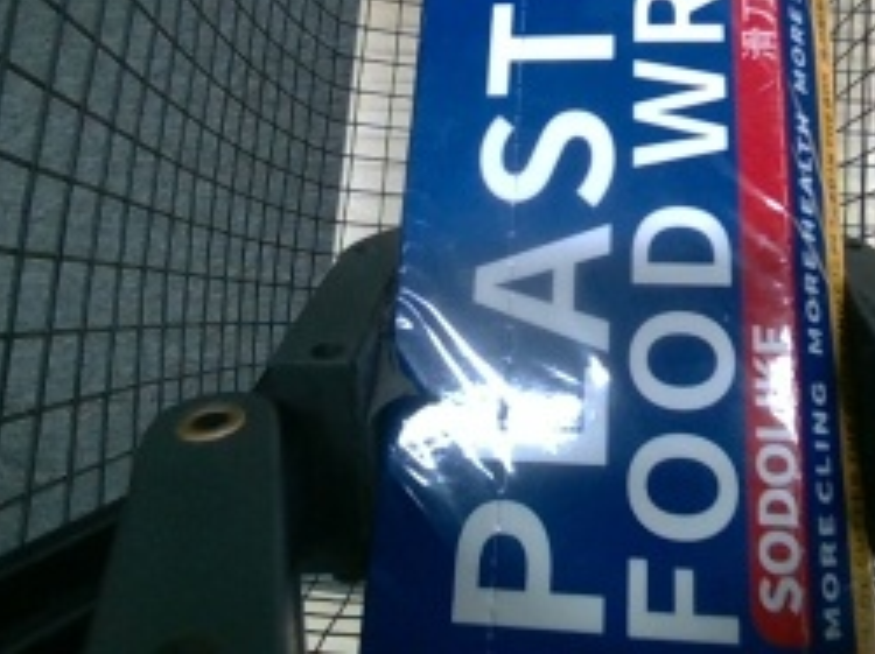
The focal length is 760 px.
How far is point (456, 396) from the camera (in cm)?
8.0
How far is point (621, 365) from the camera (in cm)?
8.0
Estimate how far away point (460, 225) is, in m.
0.086
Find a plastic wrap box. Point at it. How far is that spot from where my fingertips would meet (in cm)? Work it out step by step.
Where the fingertips would meet: pixel (593, 285), depth ≈ 11.4 cm
Plastic wrap box: pixel (610, 218), depth ≈ 8.5 cm
Ahead = object depth - fingertip depth = 8.5 - 11.4 = -2.9 cm
Right of the fingertips ≈ -0.1 cm
Down from the fingertips ≈ -0.9 cm
Distance = √(ahead² + right² + down²) = √((-2.9)² + (-0.1)² + (-0.9)²) = 3.0 cm
